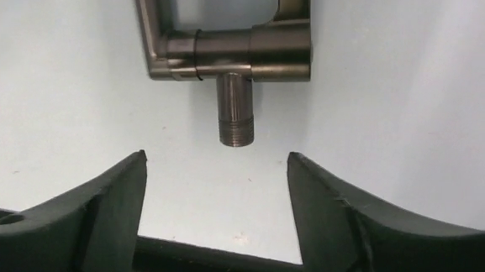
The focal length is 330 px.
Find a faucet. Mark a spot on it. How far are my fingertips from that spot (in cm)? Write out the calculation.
Where the fingertips would meet: pixel (217, 158), depth ≈ 14.9 cm
Faucet: pixel (272, 51), depth ≈ 15.9 cm
Ahead = object depth - fingertip depth = 15.9 - 14.9 = 1.0 cm
Right of the fingertips ≈ 2.7 cm
Down from the fingertips ≈ -5.1 cm
Total distance = √(ahead² + right² + down²) = √(1.0² + 2.7² + (-5.1)²) = 5.9 cm
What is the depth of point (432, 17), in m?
0.161
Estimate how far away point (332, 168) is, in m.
0.205
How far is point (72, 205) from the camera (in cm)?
8.8
